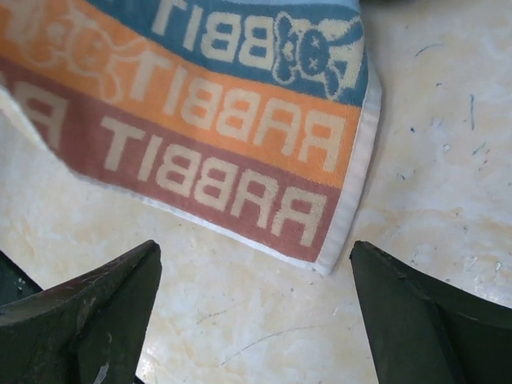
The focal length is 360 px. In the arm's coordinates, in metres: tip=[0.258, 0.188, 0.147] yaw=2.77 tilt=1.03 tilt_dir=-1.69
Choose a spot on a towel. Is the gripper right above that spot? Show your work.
Towel: at (201, 102)
Going straight down, the gripper lands at: (326, 244)
Gap right in the image ≈ -0.110 m
Gap up in the image ≈ 0.126 m
Image right, in the arm's axes = (cos(yaw), sin(yaw)) = (cos(2.77), sin(2.77)) = (-0.932, 0.363)
Image up, in the arm's axes = (-sin(yaw), cos(yaw)) = (-0.363, -0.932)
Move = gap right × image right + gap up × image up = -0.110 × (-0.932, 0.363) + 0.126 × (-0.363, -0.932) = (0.057, -0.157) m
Goal = tip + move = (0.258, 0.188) + (0.057, -0.157) = (0.315, 0.031) m
Length of the move = √(0.057² + (-0.157)²) = 0.167 m
Lined up (within 0.02 m)? 0.167 ≥ 0.02, so no
